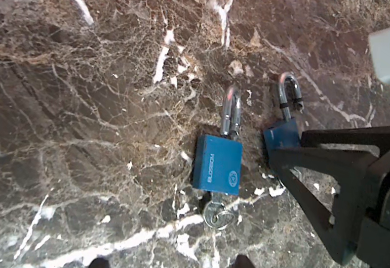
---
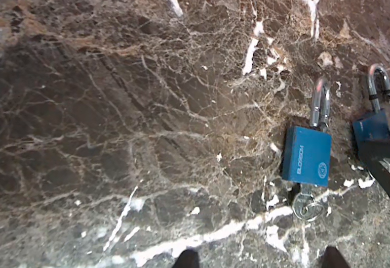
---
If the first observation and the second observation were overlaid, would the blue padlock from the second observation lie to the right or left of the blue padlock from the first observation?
right
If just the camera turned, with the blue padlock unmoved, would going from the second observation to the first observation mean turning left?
no
